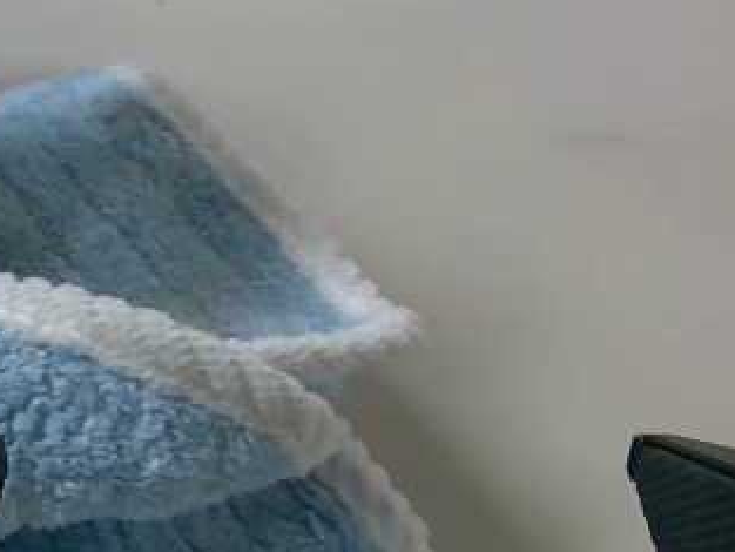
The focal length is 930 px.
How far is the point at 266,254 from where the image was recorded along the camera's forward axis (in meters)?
0.214

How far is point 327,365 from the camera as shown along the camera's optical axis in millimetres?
169

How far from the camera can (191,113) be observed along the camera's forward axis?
0.237 metres

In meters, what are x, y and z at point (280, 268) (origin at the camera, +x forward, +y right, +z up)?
(0.212, -0.020, 0.001)

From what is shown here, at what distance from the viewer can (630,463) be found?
0.107 metres

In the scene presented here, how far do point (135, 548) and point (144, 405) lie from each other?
0.043m

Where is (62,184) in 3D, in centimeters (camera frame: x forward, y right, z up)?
(21.9, -7.4, 2.2)

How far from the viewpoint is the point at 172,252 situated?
21.2 cm

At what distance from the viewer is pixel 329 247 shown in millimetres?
217

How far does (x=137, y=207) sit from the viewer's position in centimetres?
21.8

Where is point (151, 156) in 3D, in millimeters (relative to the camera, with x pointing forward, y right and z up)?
(227, -53, 30)

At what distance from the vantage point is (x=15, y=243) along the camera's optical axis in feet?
0.673

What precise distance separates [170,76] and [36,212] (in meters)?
0.093

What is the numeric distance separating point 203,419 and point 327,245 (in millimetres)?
94

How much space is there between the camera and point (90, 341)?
121mm
